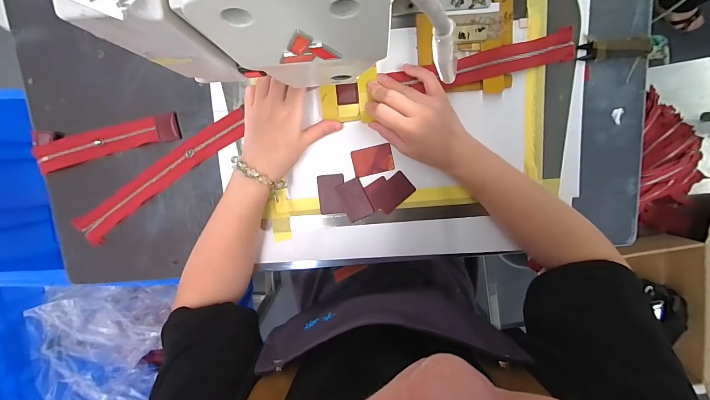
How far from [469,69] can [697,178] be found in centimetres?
60.4

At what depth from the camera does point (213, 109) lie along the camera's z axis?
0.377 meters

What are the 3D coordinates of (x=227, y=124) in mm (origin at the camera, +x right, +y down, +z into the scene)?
(-162, -96, 381)

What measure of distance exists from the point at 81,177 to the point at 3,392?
671 mm

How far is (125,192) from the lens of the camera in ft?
1.288

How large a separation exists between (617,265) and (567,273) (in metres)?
0.046

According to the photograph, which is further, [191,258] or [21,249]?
[21,249]

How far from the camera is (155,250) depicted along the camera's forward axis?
1.341 feet

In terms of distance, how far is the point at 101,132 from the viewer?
38.4cm

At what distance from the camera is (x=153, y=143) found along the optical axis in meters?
0.383

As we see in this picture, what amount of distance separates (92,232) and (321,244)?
30.8cm

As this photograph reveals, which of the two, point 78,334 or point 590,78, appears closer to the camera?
point 590,78

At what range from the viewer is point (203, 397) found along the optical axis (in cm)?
23.6

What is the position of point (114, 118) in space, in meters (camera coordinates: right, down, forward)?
(-0.311, -0.105, 0.389)

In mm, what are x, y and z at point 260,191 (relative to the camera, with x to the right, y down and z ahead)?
(-108, -10, 343)

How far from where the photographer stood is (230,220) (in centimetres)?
34.6

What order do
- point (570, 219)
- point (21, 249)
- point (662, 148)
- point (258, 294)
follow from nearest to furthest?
1. point (570, 219)
2. point (662, 148)
3. point (21, 249)
4. point (258, 294)

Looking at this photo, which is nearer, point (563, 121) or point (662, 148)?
point (563, 121)

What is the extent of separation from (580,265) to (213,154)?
455 mm

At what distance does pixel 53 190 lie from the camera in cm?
38.9

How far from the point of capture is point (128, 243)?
41.1 cm

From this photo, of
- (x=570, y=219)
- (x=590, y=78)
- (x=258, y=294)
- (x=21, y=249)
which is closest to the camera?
(x=570, y=219)

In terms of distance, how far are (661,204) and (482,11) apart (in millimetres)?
680
